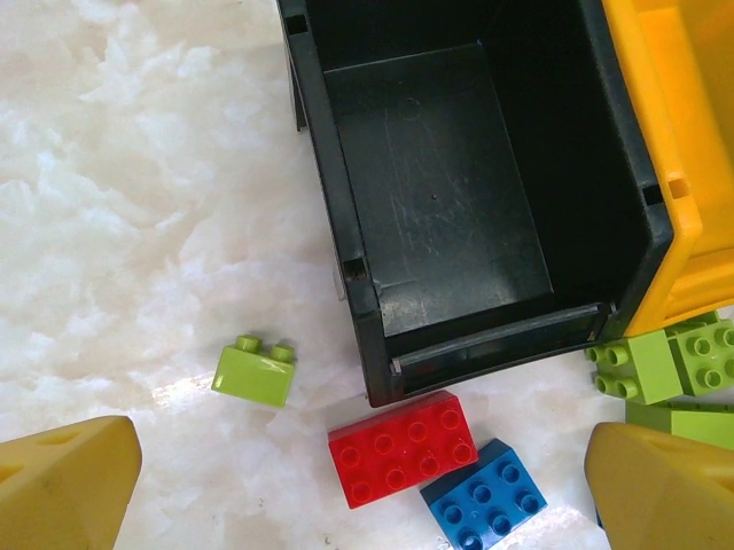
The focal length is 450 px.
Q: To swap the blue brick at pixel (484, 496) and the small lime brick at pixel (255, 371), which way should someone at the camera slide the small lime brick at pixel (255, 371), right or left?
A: Right.
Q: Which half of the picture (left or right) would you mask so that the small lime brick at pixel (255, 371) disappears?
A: Left.
